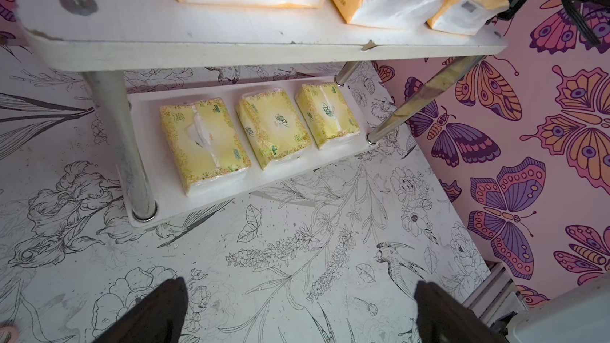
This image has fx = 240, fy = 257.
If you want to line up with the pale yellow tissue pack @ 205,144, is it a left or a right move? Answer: left
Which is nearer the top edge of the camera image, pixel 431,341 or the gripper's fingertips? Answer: the gripper's fingertips
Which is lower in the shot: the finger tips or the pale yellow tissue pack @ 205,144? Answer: the finger tips
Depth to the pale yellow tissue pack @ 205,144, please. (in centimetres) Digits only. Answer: 34.4
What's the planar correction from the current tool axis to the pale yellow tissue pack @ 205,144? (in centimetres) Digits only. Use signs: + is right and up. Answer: [-13.5, -5.3]
